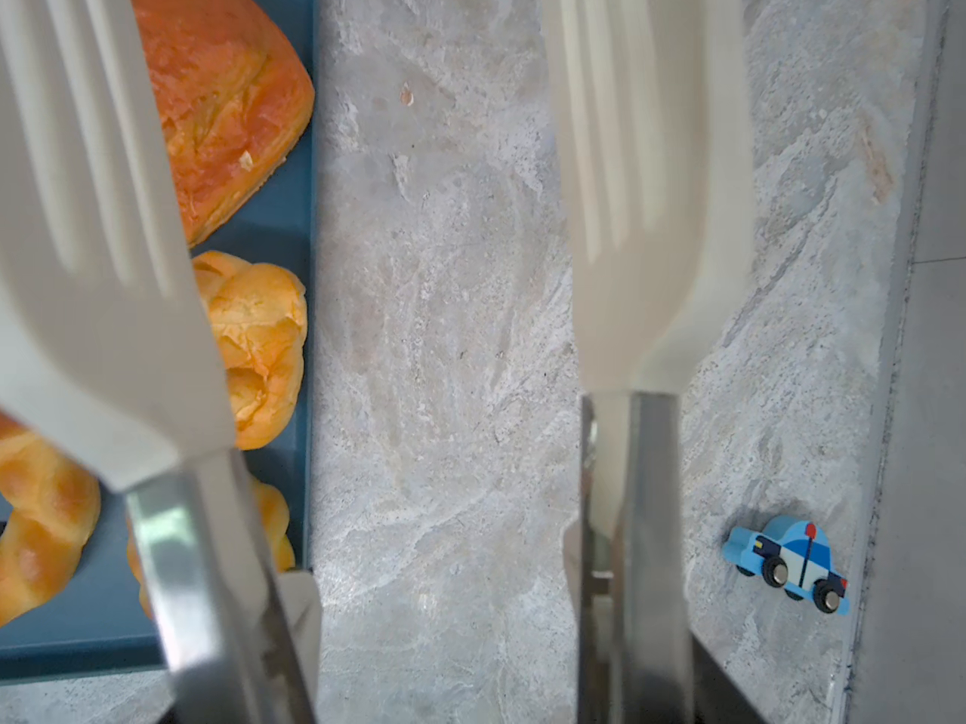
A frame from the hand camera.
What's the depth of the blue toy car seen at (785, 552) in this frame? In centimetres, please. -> The blue toy car seen at (785, 552) sits 30.3 cm from the camera.
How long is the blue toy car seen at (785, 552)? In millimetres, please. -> The actual length of the blue toy car seen at (785, 552) is close to 77 mm.
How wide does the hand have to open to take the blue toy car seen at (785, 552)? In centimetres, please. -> The breadth of the blue toy car seen at (785, 552) is about 4.4 cm.
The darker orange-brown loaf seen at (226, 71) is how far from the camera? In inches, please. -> From the lens, the darker orange-brown loaf seen at (226, 71) is about 9.0 in away.
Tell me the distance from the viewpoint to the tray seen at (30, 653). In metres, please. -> The depth of the tray seen at (30, 653) is 0.251 m.
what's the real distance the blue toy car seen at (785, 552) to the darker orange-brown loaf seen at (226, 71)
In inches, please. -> The blue toy car seen at (785, 552) and the darker orange-brown loaf seen at (226, 71) are 15.3 in apart.
